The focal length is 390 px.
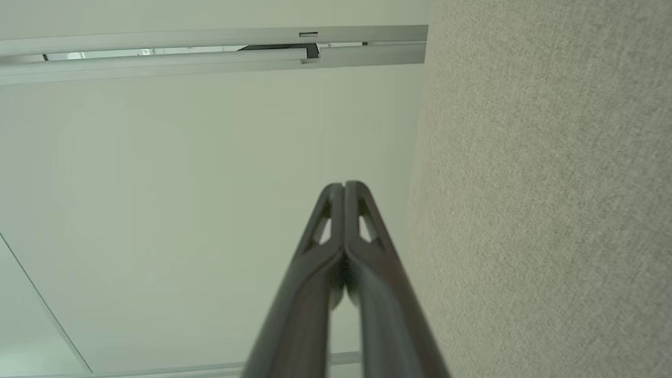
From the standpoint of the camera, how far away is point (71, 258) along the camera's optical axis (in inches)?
35.30

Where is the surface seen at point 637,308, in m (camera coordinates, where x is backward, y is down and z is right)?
(-0.154, 0.047, 0.119)

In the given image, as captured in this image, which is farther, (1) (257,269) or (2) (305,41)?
(1) (257,269)

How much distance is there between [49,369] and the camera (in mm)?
1134

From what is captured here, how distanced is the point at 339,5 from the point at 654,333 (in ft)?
2.20

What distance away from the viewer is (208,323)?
1087 millimetres

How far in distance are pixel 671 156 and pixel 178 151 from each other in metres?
0.79

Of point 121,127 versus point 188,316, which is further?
point 188,316

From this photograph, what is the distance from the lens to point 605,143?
0.16 meters

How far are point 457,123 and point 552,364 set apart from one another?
0.17 metres

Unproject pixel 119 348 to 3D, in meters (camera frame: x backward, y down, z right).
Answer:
(-1.105, 0.454, -0.615)

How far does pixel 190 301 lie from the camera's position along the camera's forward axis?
3.379ft

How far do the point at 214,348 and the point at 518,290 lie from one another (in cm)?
111.1

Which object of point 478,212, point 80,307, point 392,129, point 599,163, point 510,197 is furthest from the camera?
point 80,307

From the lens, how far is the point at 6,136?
715 mm

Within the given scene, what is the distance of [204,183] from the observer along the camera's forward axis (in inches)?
32.85

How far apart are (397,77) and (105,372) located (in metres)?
1.20

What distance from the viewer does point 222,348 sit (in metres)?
1.16

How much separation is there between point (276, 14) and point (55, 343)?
42.10 inches

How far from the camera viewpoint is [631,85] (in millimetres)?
146

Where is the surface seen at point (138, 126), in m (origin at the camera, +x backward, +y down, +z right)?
(-0.741, -0.121, -0.386)

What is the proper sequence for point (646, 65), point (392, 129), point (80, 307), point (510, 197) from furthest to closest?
point (80, 307), point (392, 129), point (510, 197), point (646, 65)

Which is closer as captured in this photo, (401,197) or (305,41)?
(305,41)
